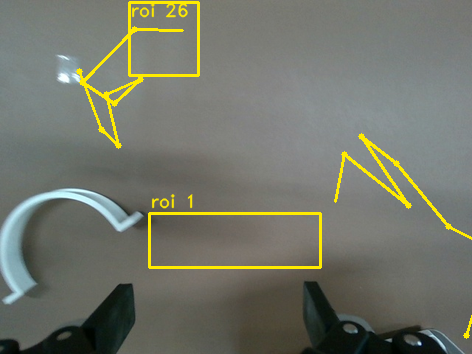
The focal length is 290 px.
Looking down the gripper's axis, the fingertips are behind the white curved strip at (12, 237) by 18.4 cm.
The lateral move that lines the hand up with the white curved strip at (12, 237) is 26.9 cm to the left.
